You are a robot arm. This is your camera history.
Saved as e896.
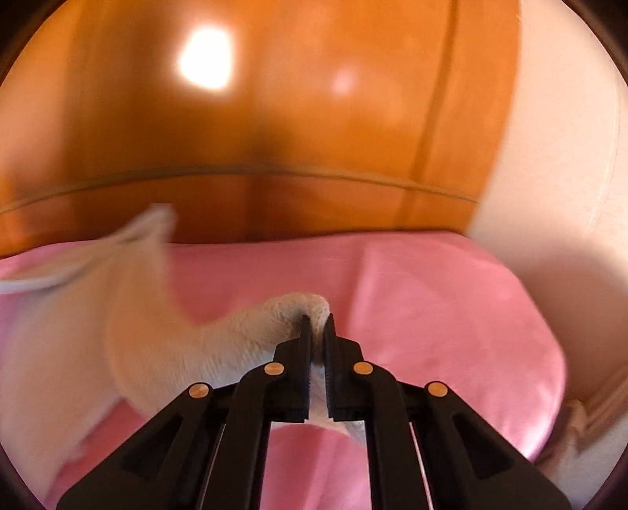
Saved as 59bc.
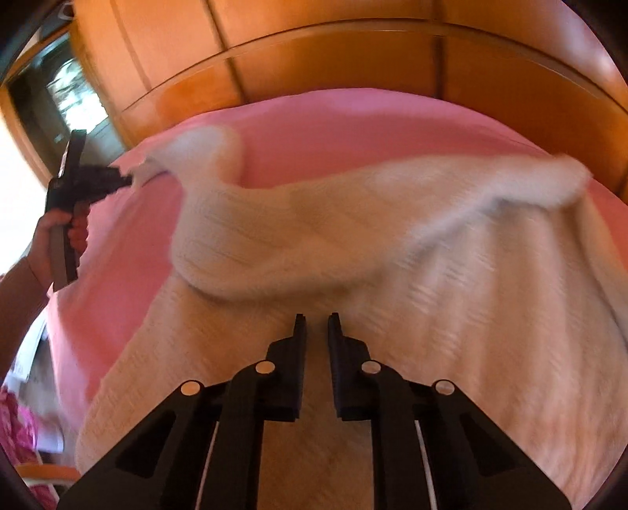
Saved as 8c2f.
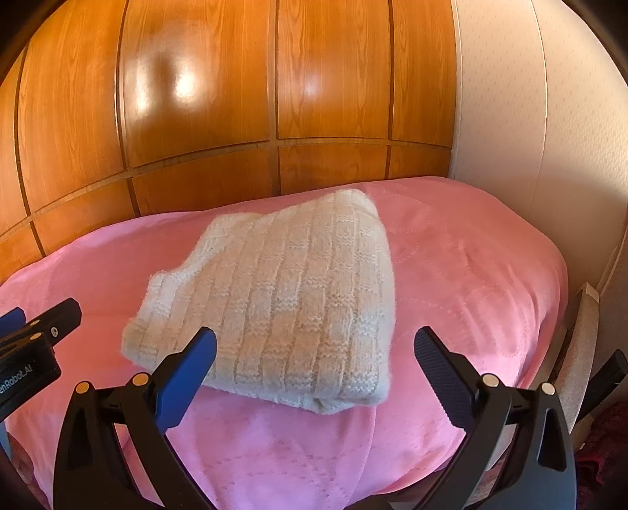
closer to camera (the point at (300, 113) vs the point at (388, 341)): the point at (388, 341)
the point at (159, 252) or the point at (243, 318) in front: the point at (243, 318)
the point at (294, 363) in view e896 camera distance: 82 millimeters
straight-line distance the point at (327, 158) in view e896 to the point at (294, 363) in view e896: 395 millimeters
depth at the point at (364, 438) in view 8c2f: 168 millimeters
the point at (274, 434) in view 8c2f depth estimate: 177 millimeters
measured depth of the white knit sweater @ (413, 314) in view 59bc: 115 millimeters
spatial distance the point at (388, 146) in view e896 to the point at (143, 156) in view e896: 442 millimeters
